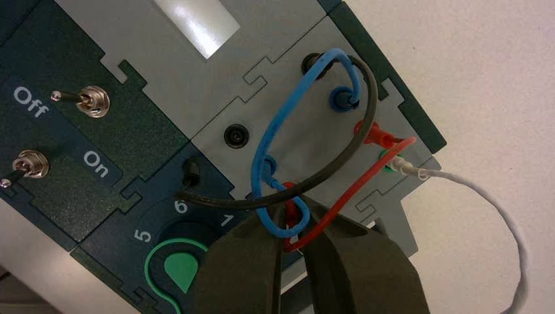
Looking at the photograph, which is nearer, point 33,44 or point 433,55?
point 33,44

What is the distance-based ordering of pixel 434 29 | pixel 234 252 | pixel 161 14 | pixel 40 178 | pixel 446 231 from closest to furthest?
pixel 234 252, pixel 161 14, pixel 40 178, pixel 434 29, pixel 446 231

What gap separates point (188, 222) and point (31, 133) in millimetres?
99

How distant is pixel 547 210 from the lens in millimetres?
264

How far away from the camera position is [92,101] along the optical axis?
5.67 inches

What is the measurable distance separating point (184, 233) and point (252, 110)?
0.08 metres

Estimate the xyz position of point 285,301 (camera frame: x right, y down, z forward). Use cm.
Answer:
(0.9, 10.6, 20.4)

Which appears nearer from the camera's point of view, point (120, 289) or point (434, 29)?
point (120, 289)

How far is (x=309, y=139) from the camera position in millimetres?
156

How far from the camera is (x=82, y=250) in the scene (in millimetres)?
172

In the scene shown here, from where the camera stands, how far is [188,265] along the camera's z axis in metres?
0.15

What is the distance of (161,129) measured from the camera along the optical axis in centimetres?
15.4

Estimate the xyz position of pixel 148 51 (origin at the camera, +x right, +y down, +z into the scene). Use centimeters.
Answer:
(-6.4, -5.6, 14.3)

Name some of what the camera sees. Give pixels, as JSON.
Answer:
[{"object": "black lead", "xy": [337, 163]}, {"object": "blue lead", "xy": [269, 140]}, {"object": "white lead", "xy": [484, 195]}, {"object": "red wire", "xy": [357, 187]}]

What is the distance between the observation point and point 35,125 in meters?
0.15

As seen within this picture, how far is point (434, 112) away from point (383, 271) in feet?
0.70

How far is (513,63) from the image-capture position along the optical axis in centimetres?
22.9

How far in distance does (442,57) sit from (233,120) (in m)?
0.19
